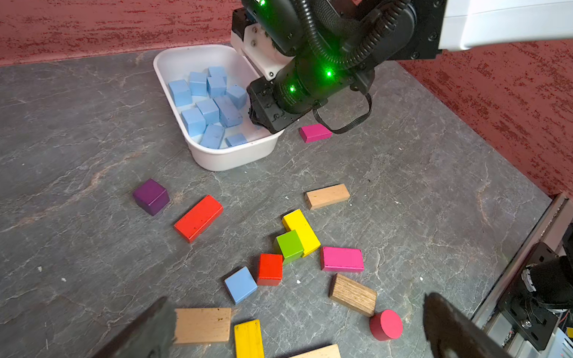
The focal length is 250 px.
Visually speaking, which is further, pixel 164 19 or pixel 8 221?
pixel 164 19

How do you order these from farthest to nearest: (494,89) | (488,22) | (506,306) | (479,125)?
(479,125) > (494,89) > (506,306) > (488,22)

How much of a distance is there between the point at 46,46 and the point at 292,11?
1.714ft

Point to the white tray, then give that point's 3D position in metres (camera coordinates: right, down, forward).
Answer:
[215, 163], at (-0.106, -0.022, 0.387)

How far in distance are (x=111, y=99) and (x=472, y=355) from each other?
55.0 cm

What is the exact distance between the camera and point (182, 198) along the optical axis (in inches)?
14.90

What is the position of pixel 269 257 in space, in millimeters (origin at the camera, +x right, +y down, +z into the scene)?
(-21, 93, 329)

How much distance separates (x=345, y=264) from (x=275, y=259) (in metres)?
0.103

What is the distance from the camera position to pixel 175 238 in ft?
1.138

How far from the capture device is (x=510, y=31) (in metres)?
0.170

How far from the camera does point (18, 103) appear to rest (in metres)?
0.408

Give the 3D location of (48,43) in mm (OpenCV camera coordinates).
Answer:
(-431, -232, 467)

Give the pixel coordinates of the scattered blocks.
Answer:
(293,245)

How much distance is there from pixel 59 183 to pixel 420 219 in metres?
0.559

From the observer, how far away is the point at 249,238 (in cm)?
36.7

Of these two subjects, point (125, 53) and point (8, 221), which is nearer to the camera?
point (8, 221)

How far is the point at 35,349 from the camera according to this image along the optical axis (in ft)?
0.874

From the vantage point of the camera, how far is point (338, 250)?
36.7cm

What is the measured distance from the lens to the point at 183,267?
1.085 ft
